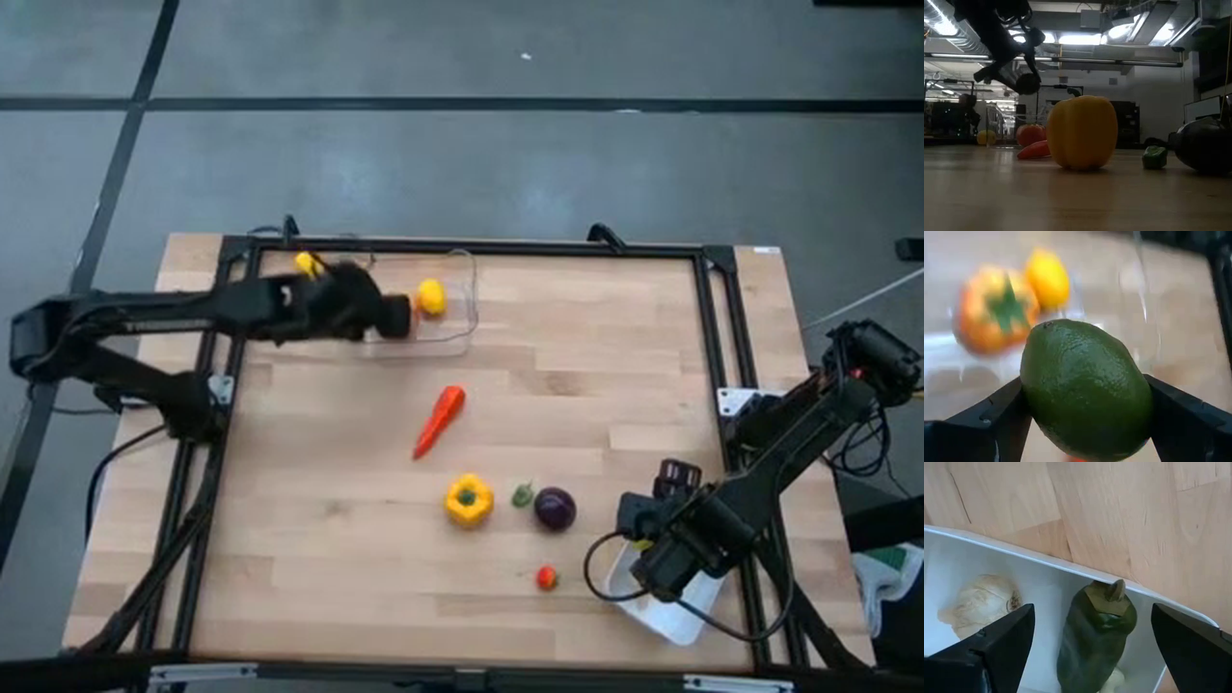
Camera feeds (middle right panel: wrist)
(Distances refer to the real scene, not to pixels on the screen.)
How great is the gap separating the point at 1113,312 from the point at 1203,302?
31.2 centimetres

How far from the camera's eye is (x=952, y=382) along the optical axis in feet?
0.669

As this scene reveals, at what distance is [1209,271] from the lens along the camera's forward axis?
57.0 cm

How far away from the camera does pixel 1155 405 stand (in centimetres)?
8.2

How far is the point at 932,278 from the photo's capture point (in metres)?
0.207

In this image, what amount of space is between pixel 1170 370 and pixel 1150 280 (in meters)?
0.181

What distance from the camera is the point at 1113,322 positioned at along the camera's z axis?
0.346 metres

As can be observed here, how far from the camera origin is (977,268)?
0.235 m

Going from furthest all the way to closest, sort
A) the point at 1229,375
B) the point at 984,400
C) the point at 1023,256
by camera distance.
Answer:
the point at 1229,375 → the point at 1023,256 → the point at 984,400

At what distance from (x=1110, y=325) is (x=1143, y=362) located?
0.309ft

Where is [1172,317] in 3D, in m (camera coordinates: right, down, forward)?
(0.195, -0.060, 0.444)

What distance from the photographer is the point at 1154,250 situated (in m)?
0.442

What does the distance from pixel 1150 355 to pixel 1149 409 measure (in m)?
0.322

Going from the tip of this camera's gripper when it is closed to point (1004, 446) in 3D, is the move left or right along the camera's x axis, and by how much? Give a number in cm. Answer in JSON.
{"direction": "left", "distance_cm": 2.8}

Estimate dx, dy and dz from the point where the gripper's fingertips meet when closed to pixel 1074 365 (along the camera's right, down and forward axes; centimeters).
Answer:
(-0.4, -1.3, -3.5)

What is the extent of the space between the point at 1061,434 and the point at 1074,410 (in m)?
0.012

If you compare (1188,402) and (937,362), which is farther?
(937,362)

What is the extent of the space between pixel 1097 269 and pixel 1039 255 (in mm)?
137

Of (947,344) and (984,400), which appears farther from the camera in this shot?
(947,344)

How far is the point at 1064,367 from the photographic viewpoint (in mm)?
75

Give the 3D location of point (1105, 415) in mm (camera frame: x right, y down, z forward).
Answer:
(9, 24, 73)

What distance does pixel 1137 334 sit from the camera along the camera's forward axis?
1.229ft

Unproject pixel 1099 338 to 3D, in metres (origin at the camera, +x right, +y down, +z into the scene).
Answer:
(0.008, -0.003, 0.082)

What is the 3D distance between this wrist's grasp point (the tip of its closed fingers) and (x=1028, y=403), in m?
0.033

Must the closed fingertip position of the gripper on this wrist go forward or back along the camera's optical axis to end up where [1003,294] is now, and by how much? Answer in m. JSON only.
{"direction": "forward", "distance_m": 0.083}

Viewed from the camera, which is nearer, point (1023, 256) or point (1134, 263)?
point (1023, 256)

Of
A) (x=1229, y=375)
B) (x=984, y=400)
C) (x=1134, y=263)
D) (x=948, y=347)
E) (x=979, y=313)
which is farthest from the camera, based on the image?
(x=1229, y=375)
